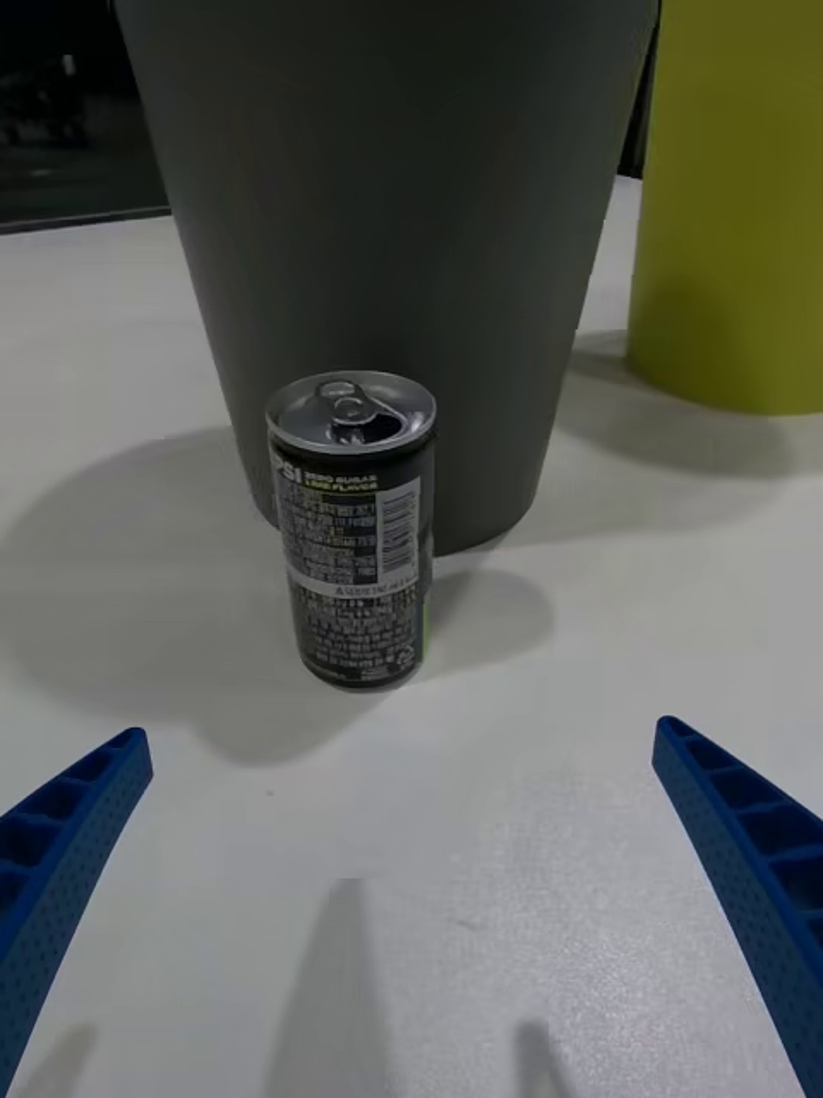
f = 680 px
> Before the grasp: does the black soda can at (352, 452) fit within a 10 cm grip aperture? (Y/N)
Y.
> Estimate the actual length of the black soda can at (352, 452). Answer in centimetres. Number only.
11.2
